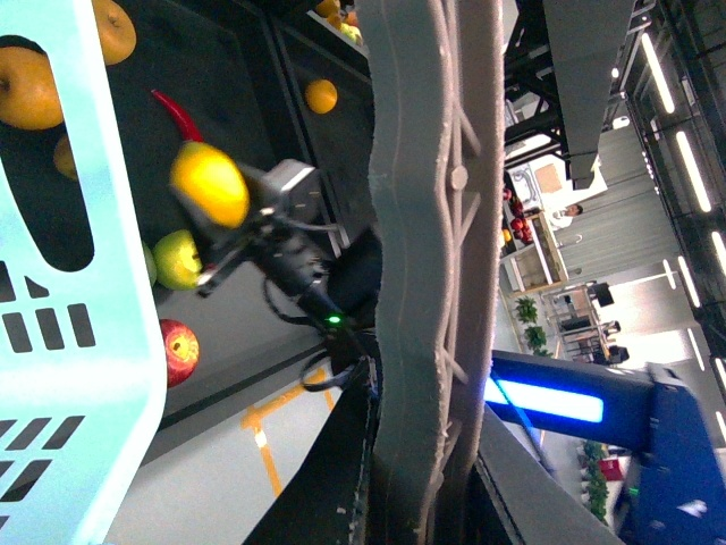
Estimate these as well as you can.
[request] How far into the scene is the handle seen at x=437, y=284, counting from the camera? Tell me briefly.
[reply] 62 millimeters, roughly.
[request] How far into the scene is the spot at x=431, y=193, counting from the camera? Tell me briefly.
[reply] 60 millimeters, roughly.
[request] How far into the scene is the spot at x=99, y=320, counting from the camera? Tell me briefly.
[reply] 231 millimeters, roughly.
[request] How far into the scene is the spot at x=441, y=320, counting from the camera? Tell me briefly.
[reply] 61 millimeters, roughly.
